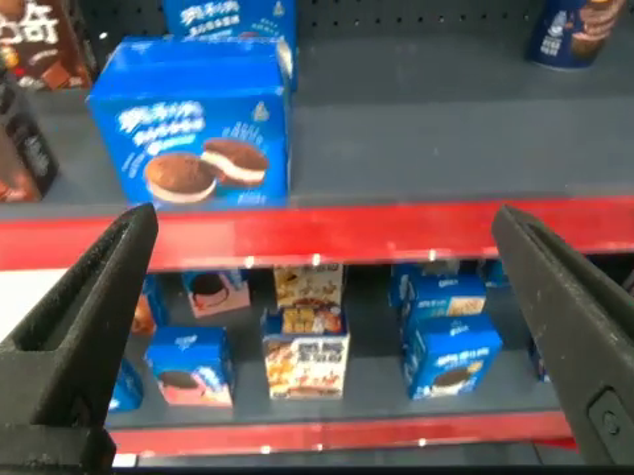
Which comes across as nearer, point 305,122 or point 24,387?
point 24,387

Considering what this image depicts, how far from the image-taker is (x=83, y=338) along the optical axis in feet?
0.257

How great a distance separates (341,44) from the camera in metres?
0.485

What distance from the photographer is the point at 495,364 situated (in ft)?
2.127

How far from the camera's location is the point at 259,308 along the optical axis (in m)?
0.704

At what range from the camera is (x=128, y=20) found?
47.4 centimetres

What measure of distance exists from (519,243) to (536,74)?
0.401 meters

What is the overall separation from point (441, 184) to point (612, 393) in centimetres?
25.6

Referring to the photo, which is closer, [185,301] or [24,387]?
[24,387]

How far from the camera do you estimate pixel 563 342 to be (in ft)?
0.308

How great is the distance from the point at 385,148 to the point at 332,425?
41.5cm

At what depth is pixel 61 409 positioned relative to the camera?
0.070 metres

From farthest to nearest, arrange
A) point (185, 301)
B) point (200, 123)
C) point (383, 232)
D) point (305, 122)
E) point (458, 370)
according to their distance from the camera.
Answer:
point (185, 301), point (458, 370), point (305, 122), point (383, 232), point (200, 123)

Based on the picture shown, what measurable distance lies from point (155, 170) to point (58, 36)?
0.229 m

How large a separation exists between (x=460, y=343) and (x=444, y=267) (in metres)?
0.116

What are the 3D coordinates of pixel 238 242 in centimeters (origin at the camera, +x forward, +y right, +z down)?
(30.9, -5.7, 0.3)

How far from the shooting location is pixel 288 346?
54.2 cm

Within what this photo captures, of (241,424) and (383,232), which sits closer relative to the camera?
(383,232)

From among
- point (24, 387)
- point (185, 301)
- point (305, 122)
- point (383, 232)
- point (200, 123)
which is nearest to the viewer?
point (24, 387)

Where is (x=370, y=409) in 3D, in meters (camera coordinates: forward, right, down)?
(0.609, 0.074, 0.241)

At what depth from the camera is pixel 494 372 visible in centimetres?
64.1

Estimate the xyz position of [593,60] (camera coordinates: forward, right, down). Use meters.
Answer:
(0.439, 0.269, -0.173)

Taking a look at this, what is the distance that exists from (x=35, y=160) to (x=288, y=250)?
19.8cm
